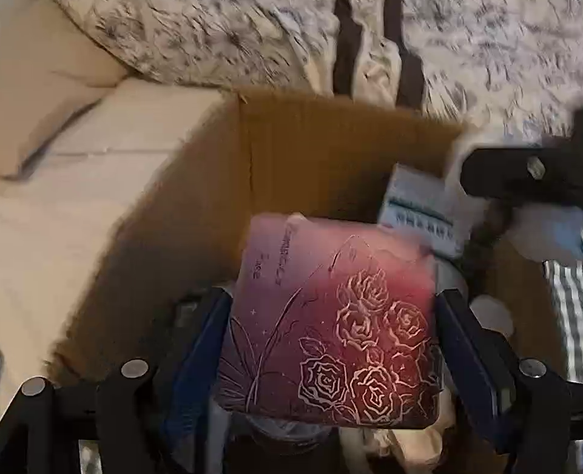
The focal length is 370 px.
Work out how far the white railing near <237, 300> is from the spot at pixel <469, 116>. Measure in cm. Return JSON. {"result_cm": null}
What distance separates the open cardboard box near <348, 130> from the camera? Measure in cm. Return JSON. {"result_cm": 28.2}
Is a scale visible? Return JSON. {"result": false}
